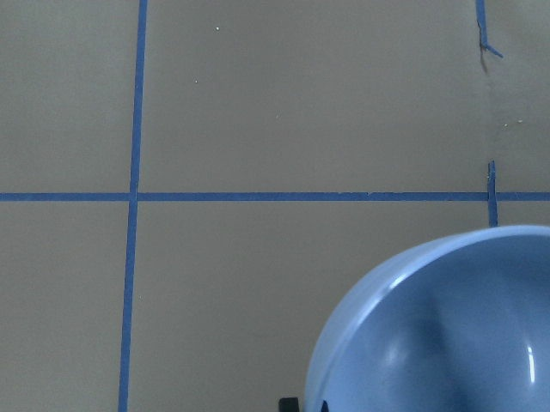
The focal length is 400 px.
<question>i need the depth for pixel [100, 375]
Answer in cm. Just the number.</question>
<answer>43.8</answer>
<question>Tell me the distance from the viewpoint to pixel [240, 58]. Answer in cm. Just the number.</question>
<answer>47.3</answer>
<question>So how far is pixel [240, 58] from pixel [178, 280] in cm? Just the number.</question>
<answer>26.8</answer>
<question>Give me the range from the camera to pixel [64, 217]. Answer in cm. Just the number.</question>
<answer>46.1</answer>
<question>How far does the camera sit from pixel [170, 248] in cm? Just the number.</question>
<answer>45.1</answer>
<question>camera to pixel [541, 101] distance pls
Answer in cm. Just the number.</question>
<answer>44.8</answer>
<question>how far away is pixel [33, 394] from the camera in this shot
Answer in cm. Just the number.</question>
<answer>44.0</answer>
